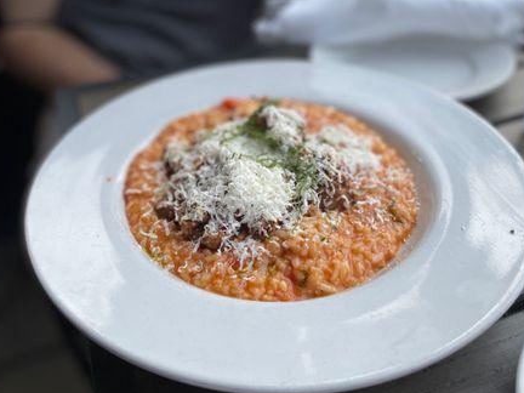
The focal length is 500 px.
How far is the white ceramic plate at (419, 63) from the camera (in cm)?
42.5
